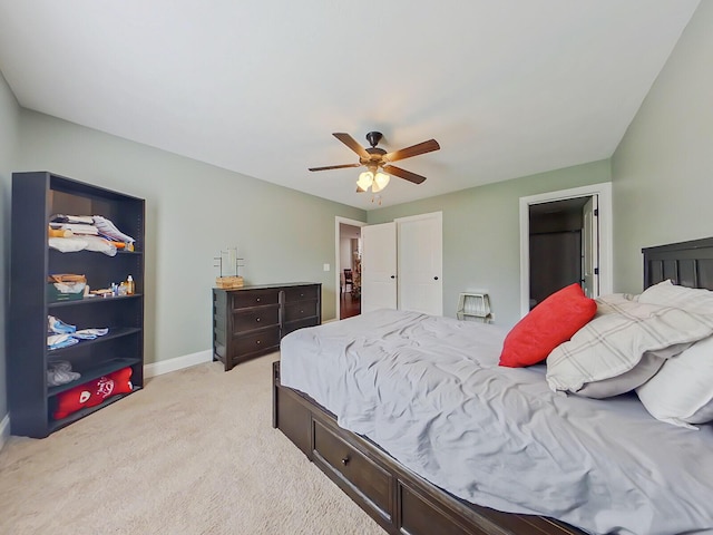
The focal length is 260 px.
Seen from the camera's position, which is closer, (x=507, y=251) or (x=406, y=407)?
(x=406, y=407)

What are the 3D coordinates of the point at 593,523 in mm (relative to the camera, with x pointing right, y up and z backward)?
(628, -678, -681)

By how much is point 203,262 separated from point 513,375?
3.21m

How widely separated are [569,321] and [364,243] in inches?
164

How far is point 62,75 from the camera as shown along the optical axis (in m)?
1.70

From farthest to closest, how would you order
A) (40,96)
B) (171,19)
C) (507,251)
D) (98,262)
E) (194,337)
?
(507,251), (194,337), (98,262), (40,96), (171,19)

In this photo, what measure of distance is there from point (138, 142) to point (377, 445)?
339 centimetres

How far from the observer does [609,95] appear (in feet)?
6.02

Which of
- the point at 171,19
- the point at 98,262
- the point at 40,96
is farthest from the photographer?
the point at 98,262

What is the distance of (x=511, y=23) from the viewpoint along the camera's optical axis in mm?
1300

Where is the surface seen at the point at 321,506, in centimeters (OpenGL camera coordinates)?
(-17, -117, -125)

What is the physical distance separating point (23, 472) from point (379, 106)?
3159 millimetres

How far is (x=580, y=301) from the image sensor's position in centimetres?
110

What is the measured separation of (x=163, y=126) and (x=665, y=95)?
144 inches

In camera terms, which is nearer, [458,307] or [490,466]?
[490,466]

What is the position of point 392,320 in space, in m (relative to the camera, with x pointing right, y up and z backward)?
(0.30, -0.44, -2.13)

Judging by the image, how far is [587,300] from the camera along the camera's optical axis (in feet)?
3.65

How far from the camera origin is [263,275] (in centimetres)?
367

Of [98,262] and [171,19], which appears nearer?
[171,19]

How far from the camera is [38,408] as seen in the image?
1.71 metres

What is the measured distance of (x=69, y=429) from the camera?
179cm

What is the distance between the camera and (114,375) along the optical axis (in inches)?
88.4

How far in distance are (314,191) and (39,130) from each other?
9.08 ft
